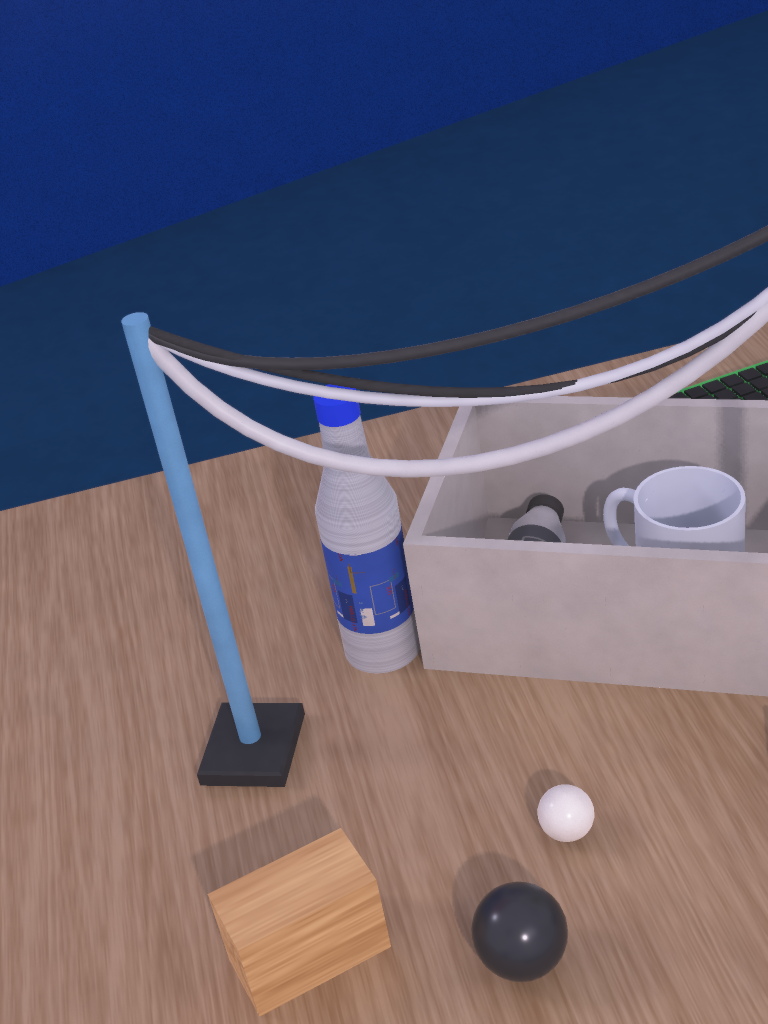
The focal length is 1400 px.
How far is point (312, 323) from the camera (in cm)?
323.5
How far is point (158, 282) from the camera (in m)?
3.53
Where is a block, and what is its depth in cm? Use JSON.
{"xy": [300, 920], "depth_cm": 81.2}
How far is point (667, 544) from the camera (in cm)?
100.3
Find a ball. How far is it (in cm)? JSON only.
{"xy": [565, 813], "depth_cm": 88.8}
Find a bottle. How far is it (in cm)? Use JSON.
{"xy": [363, 550], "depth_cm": 99.7}
